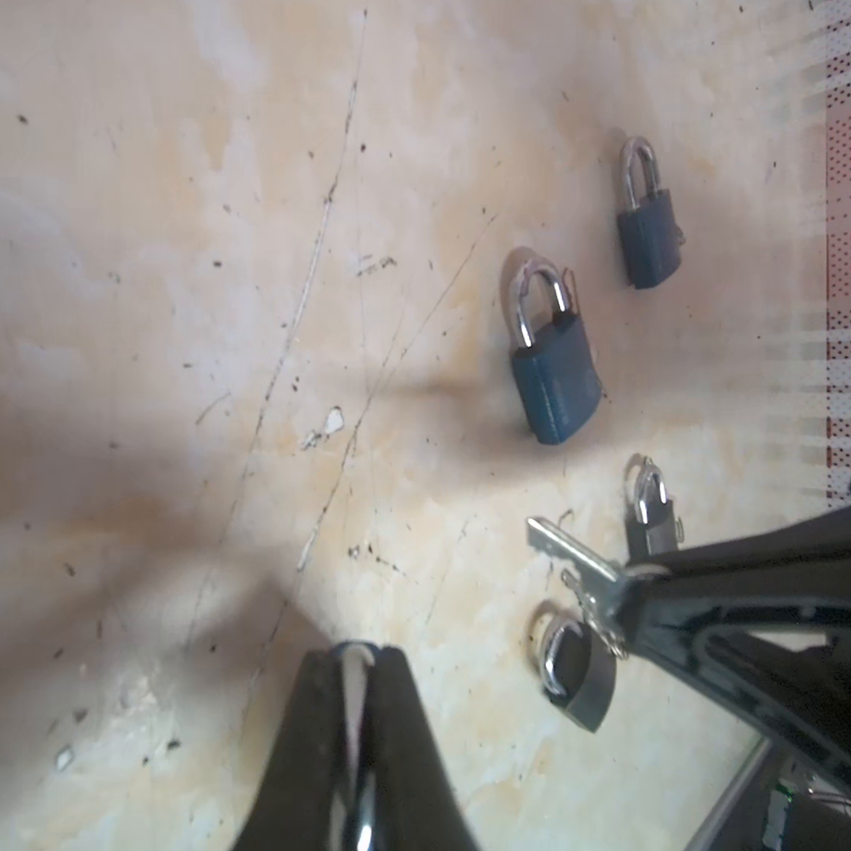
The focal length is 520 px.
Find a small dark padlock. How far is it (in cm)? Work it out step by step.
Position in the image: (651, 240)
Edges: (628, 141), (662, 282)
Size in pixels = √((662 - 628)² + (282 - 141)²) = 145 px
True size ≈ 6.4 cm
Depth = focal length · true size / size in pixels = 520 · 6.4 / 145 = 23.0 cm
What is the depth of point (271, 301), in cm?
13.0
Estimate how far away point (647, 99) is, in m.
0.265
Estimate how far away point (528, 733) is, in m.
0.199
